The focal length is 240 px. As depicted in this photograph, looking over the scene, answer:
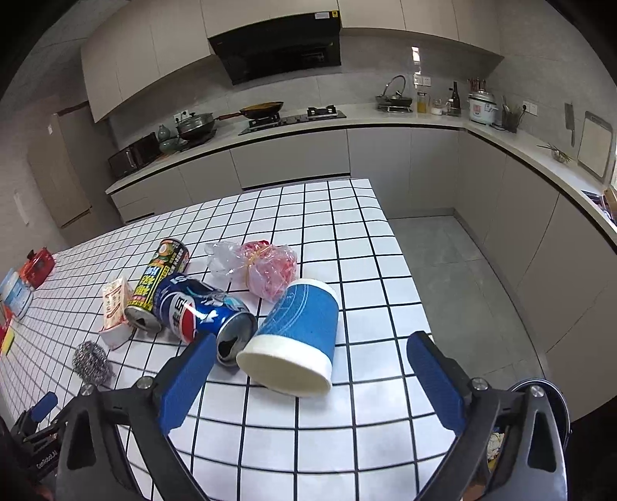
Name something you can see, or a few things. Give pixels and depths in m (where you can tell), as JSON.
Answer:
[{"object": "crumpled plastic bag", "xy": [258, 266], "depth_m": 0.238}, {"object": "blue paper cup", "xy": [295, 339], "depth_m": 0.156}, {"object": "bin", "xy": [555, 409]}]

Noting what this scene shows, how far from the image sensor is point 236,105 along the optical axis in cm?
162.4

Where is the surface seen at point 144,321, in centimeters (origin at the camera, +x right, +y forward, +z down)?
(-20.6, 23.7, 6.9)

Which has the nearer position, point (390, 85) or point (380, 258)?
point (380, 258)

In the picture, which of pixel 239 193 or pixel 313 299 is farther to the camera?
pixel 239 193

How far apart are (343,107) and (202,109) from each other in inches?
48.81

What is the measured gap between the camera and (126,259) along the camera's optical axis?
0.392 m

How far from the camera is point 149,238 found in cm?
43.5

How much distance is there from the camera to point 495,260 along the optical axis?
1.224m

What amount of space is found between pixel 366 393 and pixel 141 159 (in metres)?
2.286

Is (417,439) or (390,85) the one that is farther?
(390,85)

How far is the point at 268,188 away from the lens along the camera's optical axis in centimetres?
162.0

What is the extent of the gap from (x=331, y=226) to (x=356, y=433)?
27.6 cm

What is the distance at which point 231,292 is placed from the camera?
28.2 centimetres

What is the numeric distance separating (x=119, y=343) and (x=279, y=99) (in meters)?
2.034

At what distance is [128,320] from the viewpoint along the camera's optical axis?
0.759 feet

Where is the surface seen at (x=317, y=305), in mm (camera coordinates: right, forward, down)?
(5, 190, 32)

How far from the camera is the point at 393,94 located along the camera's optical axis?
1.497 meters
